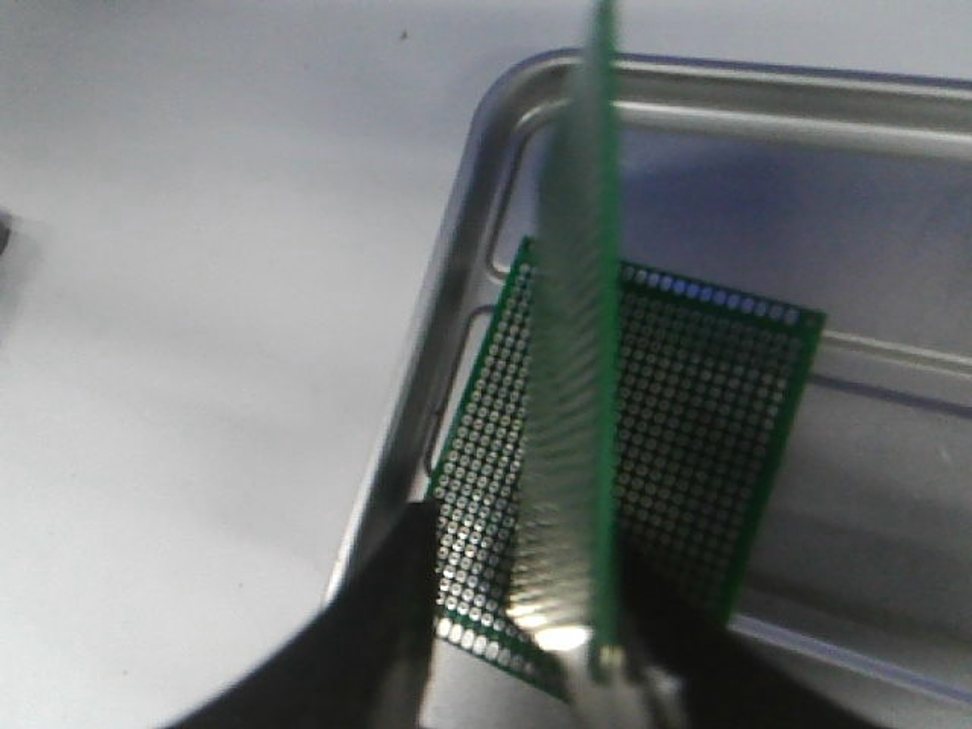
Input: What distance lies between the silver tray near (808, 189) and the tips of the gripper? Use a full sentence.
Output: The Euclidean distance from the gripper fingertips to the silver tray is 90 mm.
